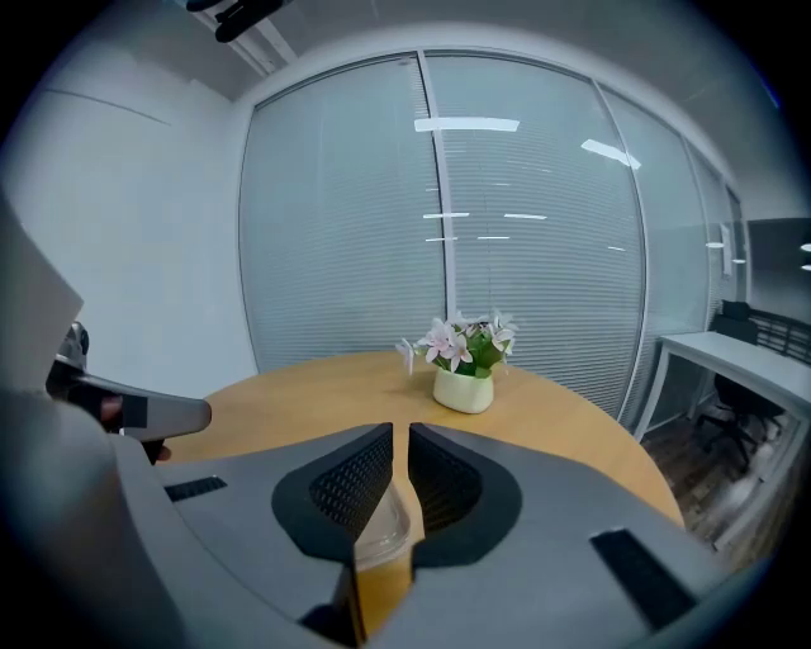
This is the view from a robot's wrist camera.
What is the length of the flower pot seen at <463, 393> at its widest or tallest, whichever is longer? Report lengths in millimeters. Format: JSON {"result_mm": 121}
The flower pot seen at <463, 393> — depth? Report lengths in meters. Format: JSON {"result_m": 0.338}
